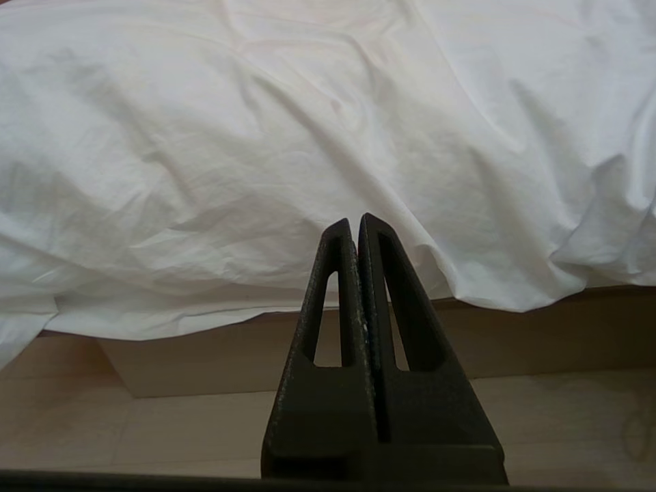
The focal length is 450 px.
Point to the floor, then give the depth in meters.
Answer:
(207,431), 0.806 meters

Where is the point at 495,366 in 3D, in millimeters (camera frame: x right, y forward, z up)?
(310, 830, -224)

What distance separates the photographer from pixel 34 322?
599 mm

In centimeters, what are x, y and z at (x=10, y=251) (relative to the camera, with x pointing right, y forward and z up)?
(-36.8, 50.2, -0.7)

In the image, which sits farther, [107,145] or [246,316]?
[246,316]

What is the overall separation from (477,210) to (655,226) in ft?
0.578

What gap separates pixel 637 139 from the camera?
0.425 meters

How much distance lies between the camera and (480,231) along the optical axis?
462 millimetres

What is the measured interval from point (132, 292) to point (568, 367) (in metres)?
0.765

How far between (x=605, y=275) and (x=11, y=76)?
2.216ft

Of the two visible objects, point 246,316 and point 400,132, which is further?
point 246,316

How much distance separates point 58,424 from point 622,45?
3.459 feet

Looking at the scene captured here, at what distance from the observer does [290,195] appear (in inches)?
17.33

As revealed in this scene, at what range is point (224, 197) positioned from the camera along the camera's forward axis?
0.448 meters

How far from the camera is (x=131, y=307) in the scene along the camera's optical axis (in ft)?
1.950

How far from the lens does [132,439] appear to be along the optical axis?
2.642 ft

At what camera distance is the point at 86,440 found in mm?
811

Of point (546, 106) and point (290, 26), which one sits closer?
point (546, 106)
